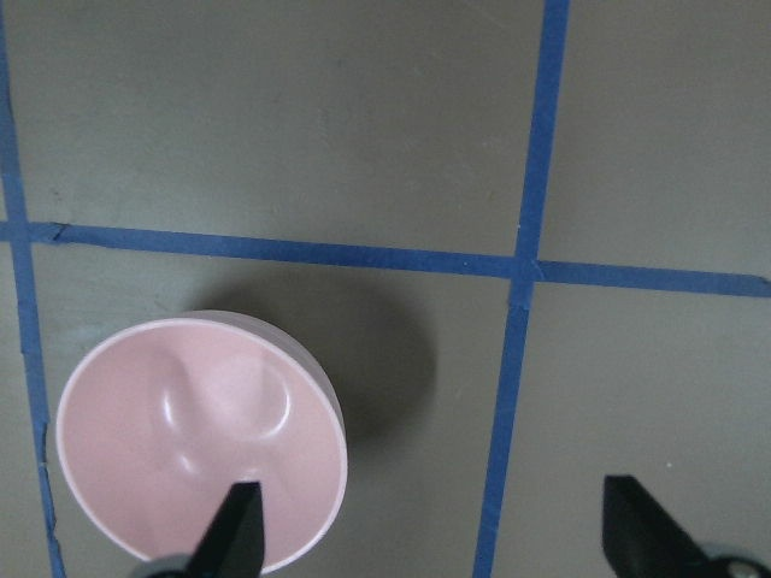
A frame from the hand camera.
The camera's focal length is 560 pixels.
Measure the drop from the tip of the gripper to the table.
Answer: 0.108 m
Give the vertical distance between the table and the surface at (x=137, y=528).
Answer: 0.047 m
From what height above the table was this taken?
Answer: 0.246 m
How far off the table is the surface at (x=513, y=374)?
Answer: 0.000 m
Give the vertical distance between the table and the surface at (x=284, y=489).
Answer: 0.024 m
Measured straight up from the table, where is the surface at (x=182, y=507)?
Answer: 0.031 m
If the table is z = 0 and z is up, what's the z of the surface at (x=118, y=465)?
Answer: 0.036 m
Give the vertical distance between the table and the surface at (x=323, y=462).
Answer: 0.036 m
